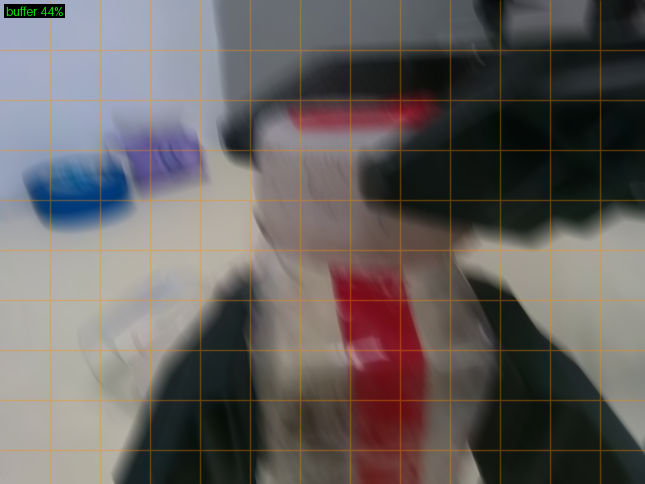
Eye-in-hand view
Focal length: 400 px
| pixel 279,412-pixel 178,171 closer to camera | Pixel 279,412 |
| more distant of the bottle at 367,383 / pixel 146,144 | Pixel 146,144 |
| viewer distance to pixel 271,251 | 0.069m |
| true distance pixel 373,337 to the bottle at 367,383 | 0.007m |
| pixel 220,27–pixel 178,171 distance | 0.361m |
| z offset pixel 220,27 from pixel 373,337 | 0.738m |
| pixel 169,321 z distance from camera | 0.257m |
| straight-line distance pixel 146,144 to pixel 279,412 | 0.621m |
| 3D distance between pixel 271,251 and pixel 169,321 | 0.214m |
